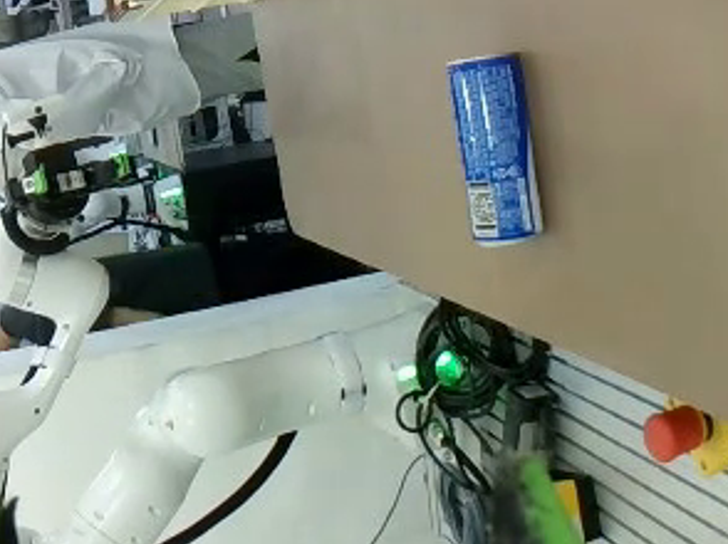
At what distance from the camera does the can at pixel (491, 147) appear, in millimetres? 616 millimetres
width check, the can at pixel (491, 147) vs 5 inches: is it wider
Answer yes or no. no
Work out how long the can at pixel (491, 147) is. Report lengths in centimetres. 13.3 centimetres
